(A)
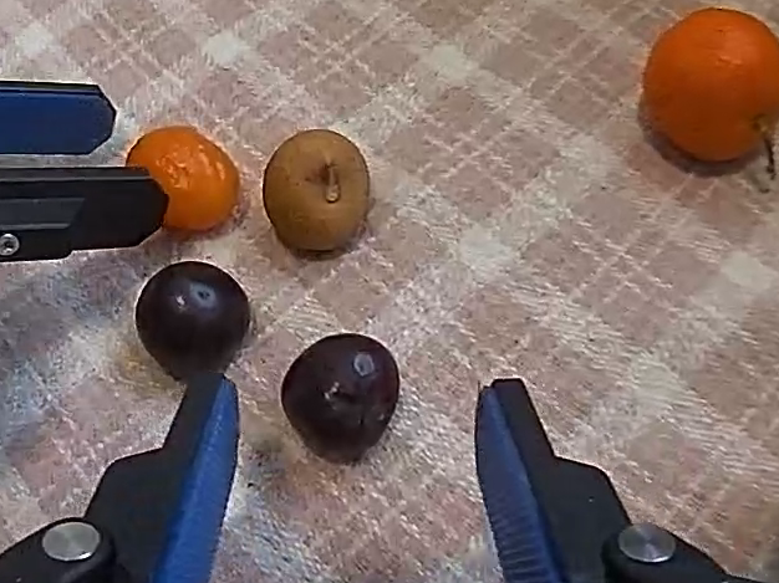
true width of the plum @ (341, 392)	0.9 in
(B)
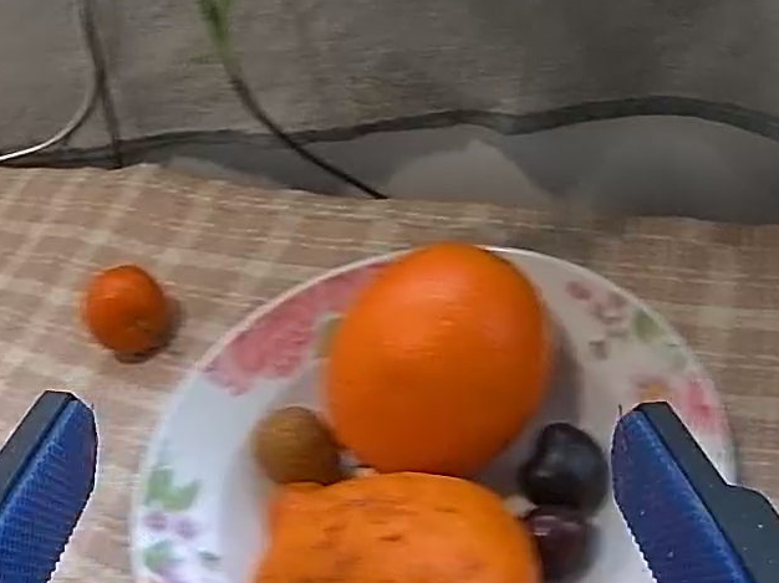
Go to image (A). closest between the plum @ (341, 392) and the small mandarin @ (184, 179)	the plum
